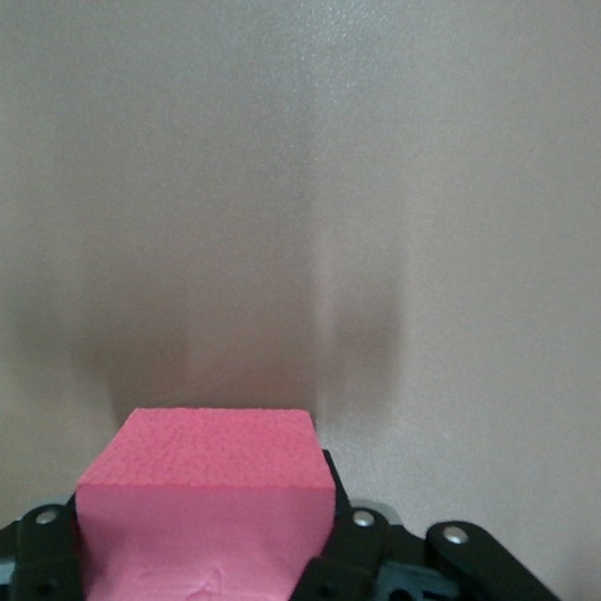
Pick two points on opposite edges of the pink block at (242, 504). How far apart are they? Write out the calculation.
Actual size ≈ 5.9 cm
Opposite edges: (77, 504), (333, 504)
Apparent size = 333 − 77 = 256 px
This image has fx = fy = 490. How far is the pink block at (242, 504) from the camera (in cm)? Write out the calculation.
Depth = focal length × actual size ÷ apparent size = 490 × 5.9 ÷ 256 = 11.3 cm
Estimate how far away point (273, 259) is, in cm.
16.5
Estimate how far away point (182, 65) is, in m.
0.160
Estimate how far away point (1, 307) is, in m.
0.172
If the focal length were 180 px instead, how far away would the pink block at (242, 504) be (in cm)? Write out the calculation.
Depth = focal length × actual size ÷ apparent size = 180 × 5.9 ÷ 256 = 4.1 cm
